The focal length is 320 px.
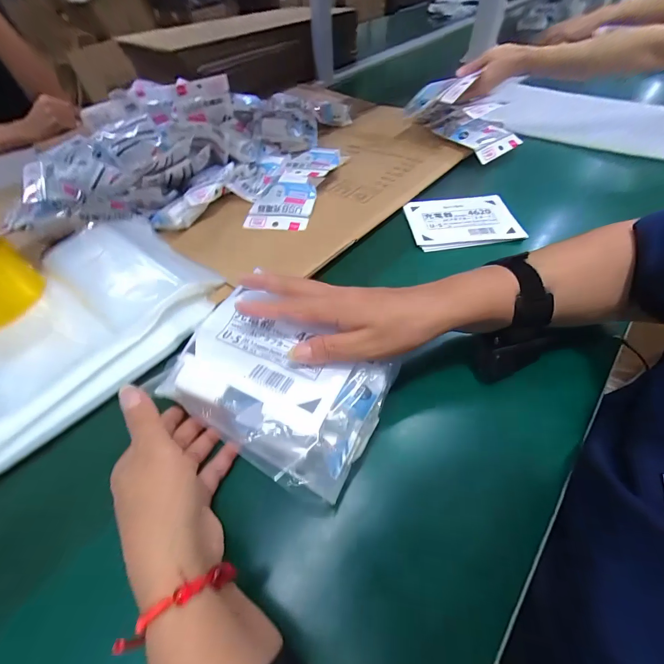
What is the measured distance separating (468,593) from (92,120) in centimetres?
81.6

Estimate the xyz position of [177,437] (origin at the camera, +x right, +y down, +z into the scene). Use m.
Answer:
(-0.130, 0.089, 0.269)

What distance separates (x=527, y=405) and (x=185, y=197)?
1.676 feet

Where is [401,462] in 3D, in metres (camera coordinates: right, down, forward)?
(0.062, 0.117, 0.288)

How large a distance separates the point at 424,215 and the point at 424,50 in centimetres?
114.8

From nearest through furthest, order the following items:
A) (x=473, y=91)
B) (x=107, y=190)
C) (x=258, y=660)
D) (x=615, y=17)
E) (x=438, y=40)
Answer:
1. (x=258, y=660)
2. (x=107, y=190)
3. (x=473, y=91)
4. (x=615, y=17)
5. (x=438, y=40)

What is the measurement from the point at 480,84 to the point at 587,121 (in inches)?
11.19

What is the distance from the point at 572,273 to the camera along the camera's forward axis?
268mm

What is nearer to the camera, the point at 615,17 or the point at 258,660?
the point at 258,660

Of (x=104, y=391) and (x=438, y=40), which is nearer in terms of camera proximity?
(x=104, y=391)

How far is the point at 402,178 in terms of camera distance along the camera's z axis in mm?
535

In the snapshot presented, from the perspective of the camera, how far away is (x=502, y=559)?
0.774 feet

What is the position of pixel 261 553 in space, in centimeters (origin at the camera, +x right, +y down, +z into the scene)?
(-5.2, 16.5, 23.9)

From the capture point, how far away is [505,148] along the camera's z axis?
1.823ft

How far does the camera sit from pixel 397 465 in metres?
0.287

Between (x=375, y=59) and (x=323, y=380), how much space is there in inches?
48.32

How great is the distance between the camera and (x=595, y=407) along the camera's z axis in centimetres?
28.3

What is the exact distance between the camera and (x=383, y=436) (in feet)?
0.984

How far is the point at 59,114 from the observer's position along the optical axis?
732 mm

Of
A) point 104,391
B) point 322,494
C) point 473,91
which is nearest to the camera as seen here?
point 322,494

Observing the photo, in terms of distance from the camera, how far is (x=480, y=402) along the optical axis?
0.991 feet

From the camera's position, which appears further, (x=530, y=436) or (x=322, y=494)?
(x=530, y=436)

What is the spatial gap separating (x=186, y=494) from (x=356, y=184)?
499 millimetres
